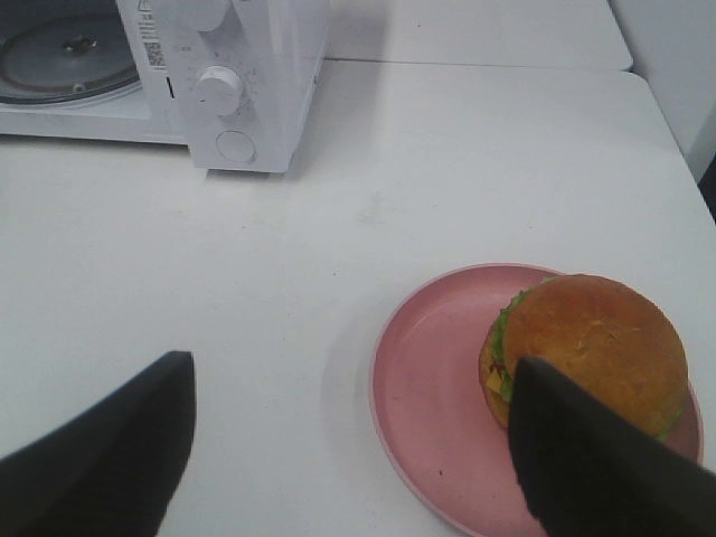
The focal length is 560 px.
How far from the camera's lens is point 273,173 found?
1.821ft

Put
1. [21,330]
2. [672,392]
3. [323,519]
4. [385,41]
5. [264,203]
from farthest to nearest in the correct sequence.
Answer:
[385,41] > [264,203] > [21,330] > [323,519] > [672,392]

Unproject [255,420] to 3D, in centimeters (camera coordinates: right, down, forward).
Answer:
(-6.9, 11.4, 37.4)

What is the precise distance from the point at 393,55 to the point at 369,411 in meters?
0.482

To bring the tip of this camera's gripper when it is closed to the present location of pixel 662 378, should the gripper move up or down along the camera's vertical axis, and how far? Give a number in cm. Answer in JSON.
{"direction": "down", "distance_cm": 3.2}

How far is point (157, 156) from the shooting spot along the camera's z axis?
572 millimetres

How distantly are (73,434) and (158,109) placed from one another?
18.14 inches

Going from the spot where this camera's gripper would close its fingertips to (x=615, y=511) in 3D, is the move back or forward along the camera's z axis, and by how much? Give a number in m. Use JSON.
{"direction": "back", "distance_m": 0.039}

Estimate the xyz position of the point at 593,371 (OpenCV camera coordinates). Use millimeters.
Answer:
(116, 61, 278)

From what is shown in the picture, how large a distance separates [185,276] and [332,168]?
0.182 m

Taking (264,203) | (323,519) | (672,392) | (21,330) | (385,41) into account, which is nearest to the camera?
(672,392)

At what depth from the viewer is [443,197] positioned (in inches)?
20.58

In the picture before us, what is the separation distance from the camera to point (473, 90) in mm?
646

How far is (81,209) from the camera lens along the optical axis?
52.3 cm

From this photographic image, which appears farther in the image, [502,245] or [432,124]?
[432,124]

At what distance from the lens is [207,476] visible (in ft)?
1.152

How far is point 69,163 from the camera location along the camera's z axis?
568 mm

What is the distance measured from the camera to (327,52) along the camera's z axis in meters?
0.713

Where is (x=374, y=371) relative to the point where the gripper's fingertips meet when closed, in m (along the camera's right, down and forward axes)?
(0.010, 0.049, 0.245)

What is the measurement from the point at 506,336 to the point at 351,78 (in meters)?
0.438

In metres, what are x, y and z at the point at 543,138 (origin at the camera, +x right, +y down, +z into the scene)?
(0.191, -0.114, 0.582)

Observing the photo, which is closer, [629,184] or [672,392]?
[672,392]

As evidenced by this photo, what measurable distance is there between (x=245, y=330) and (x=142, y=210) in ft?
0.582

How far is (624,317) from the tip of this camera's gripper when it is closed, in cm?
21.7

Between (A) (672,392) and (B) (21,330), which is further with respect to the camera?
(B) (21,330)

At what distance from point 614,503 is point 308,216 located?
441 mm

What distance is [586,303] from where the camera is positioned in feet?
0.980
